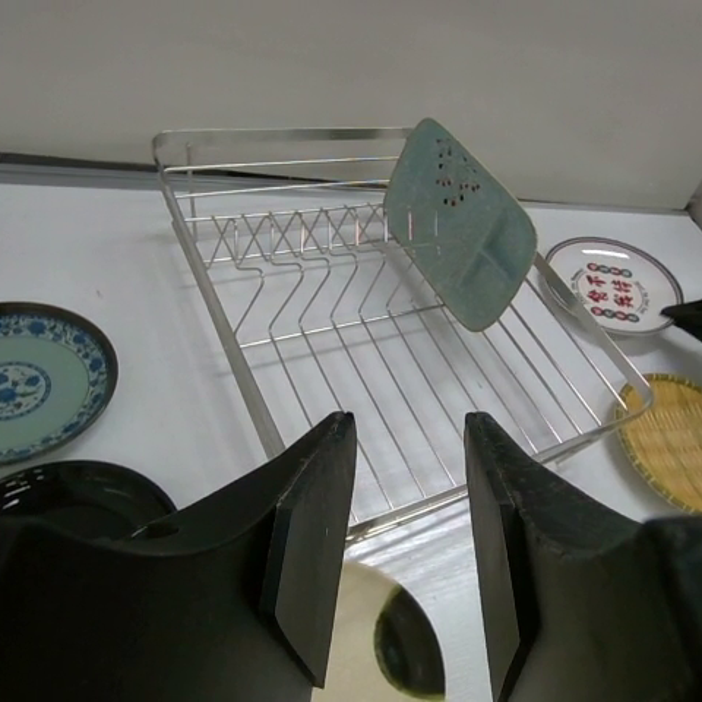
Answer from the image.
the black plate at (46, 497) from gripper fingertips (inches): 14
